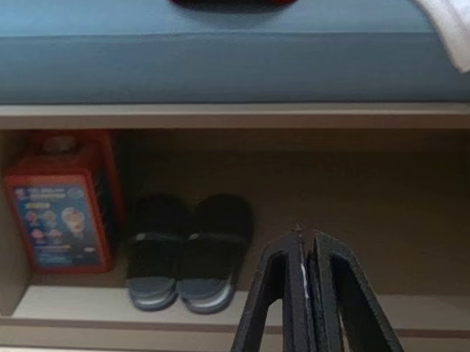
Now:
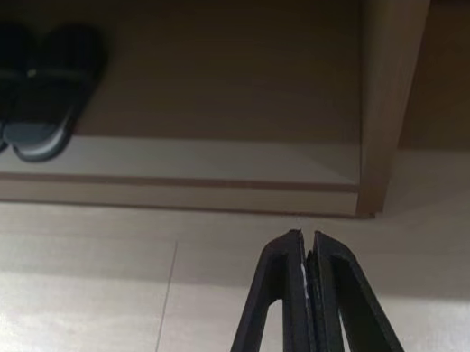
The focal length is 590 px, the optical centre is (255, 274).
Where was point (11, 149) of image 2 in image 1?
[181, 302]
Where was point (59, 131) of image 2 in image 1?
[227, 286]
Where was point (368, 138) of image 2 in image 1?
out of view
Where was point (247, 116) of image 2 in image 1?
[394, 273]
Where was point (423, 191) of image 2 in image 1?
out of view
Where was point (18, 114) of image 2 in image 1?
[188, 271]
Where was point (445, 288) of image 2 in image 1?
out of view
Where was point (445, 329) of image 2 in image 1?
out of view
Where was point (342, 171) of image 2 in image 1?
out of view
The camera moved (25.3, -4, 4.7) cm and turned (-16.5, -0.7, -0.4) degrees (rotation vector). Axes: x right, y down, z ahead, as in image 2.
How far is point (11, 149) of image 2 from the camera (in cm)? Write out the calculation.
In image 1: (181, 302)
Lens distortion: small
With the camera's turn undone = (181, 302) rotated by (16.5, 0.7, 0.4) degrees = (187, 129)
Parallax in x = 187 - 11 = 176 px
Pixels from centre = 187 - 255 = -68 px
Depth = (focal length * move right - pixels from centre * move ahead) / parallax = (590 * 25.3 - (-68) * 4.7) / 176 = (14927 - (-319.6)) / 176 = 15246.6 / 176 = 86.6 cm
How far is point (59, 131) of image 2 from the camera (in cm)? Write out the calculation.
In image 1: (227, 286)
Lens distortion: small
With the camera's turn undone = (227, 286) rotated by (16.5, 0.7, 0.4) degrees = (234, 112)
Parallax in x = 234 - 59 = 175 px
Pixels from centre = 234 - 255 = -21 px
Depth = (focal length * move right - pixels from centre * move ahead) / parallax = (590 * 25.3 - (-21) * 4.7) / 175 = (14927 - (-98.7)) / 175 = 15025.7 / 175 = 85.9 cm
